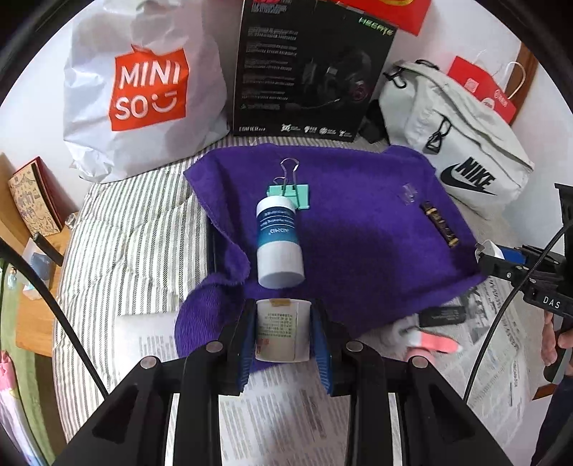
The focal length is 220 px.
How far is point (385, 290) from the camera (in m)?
0.20
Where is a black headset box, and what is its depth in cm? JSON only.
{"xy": [311, 60], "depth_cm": 20.8}
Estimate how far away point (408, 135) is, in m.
0.29
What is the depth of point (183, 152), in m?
0.24
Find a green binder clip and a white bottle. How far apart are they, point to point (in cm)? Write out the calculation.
Green binder clip: at (297, 193), depth ≈ 22.5 cm
White bottle: at (279, 254), depth ≈ 16.4 cm
Offset across the image ≈ 6.5 cm
Depth offset = 22.5 - 16.4 = 6.1 cm
Distance = √(offset across the image² + depth offset²) = √(6.5² + 6.1²) = 8.9 cm
